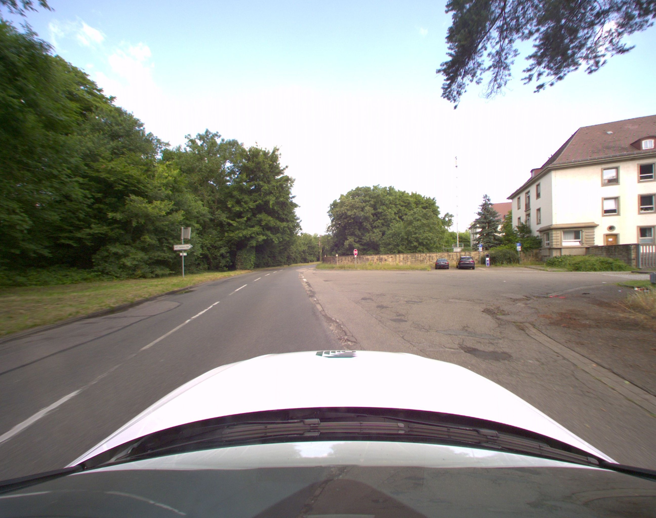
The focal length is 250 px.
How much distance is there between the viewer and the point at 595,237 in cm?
2885

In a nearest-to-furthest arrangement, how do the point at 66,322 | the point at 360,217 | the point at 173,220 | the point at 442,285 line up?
the point at 66,322, the point at 442,285, the point at 173,220, the point at 360,217

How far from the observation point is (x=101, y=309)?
792 cm

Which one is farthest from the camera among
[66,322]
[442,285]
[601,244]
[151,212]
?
[601,244]

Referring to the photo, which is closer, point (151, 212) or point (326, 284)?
point (326, 284)

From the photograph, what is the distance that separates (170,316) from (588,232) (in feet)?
137

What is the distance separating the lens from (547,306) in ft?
25.4

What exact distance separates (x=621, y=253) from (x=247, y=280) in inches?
1388

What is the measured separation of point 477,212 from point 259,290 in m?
39.1

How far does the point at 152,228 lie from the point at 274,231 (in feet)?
55.1

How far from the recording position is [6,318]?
6.13 metres

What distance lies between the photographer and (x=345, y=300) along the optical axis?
8.70 m

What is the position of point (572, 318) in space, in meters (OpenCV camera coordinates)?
(6.05, 1.53, 6.19)

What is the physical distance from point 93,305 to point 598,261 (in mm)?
36850

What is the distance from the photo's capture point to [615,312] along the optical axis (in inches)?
252

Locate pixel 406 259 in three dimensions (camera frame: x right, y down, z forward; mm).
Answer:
(12140, 250, 40220)

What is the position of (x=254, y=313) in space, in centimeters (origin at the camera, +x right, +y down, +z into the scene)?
(-215, 151, 673)

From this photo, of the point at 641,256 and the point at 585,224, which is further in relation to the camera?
the point at 585,224

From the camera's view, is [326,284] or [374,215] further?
[374,215]

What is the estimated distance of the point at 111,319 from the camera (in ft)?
22.6

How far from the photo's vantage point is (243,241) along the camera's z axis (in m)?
36.2

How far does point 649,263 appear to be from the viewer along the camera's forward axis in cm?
2225

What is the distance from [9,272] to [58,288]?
371 cm
